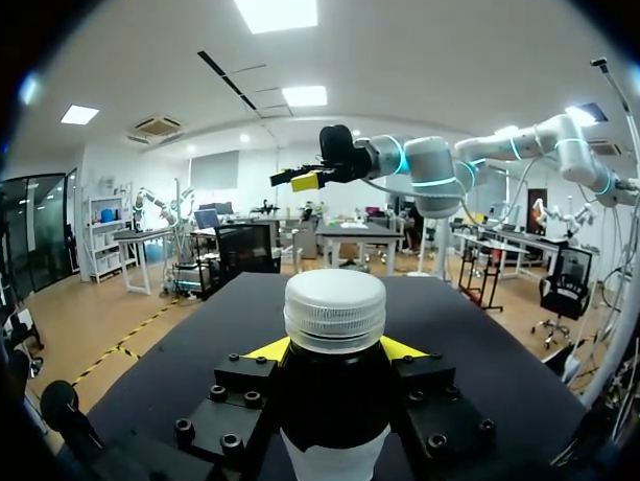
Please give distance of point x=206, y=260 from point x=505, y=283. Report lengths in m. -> 4.527m
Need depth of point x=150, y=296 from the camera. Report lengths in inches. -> 83.5in
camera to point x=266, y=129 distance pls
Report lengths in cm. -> 311.5cm
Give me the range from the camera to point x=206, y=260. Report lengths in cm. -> 222.1cm
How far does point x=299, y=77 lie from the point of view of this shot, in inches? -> 75.1in
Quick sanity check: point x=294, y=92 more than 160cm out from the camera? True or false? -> true
